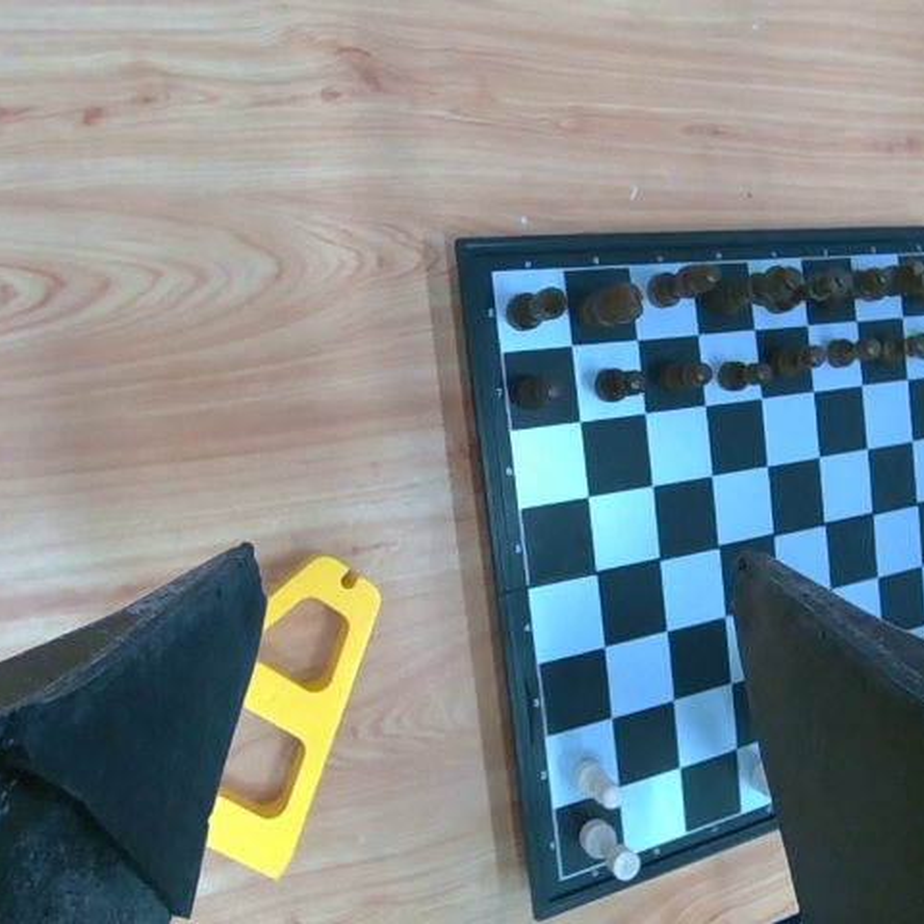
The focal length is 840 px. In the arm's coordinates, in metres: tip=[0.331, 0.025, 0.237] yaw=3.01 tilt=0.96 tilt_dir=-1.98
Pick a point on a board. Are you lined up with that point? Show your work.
Board: pixel (811, 470)
Spot straight below the gripper: (306, 516)
Offset right in the picture ≈ 0.262 m
Offset up in the picture ≈ 0.024 m
Picture right, in the arm's axes = (cos(yaw), sin(yaw)) = (cos(3.01), sin(3.01)) = (-0.991, 0.131)
Picture up, in the arm's axes = (-sin(yaw), cos(yaw)) = (-0.131, -0.991)
Move = offset right × picture right + offset up × picture up = 0.262 × (-0.991, 0.131) + 0.024 × (-0.131, -0.991) = (-0.263, 0.011) m
Target = tip + move = (0.331, 0.025) + (-0.263, 0.011) = (0.068, 0.036) m
Length of the move = √((-0.263)² + 0.011²) = 0.263 m
Lined up (within 0.02 m)? 0.263 ≥ 0.02, so no
